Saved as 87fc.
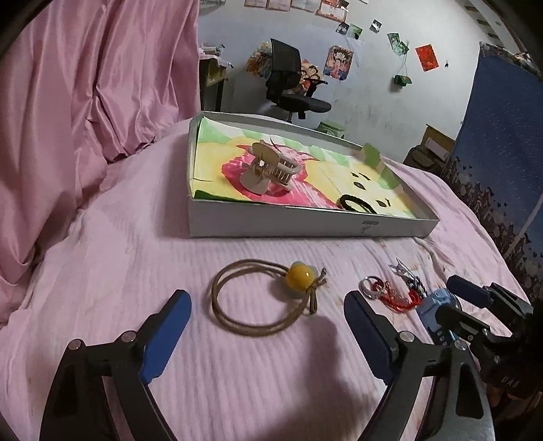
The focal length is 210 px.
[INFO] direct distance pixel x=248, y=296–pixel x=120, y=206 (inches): 6
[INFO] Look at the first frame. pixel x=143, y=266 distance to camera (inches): 5
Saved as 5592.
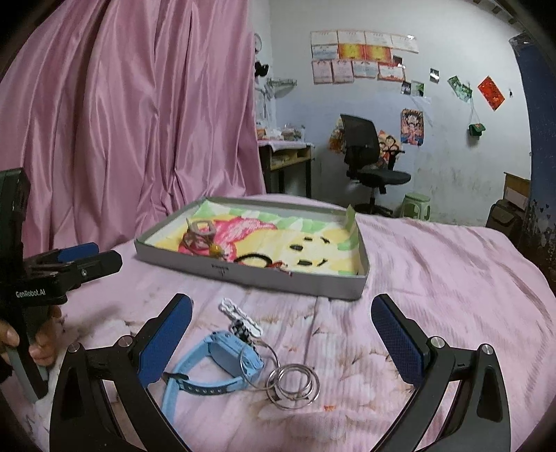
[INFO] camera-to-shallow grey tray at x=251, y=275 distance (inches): 10
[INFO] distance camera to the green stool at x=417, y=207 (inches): 64
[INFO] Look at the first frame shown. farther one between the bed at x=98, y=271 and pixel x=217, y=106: pixel x=217, y=106
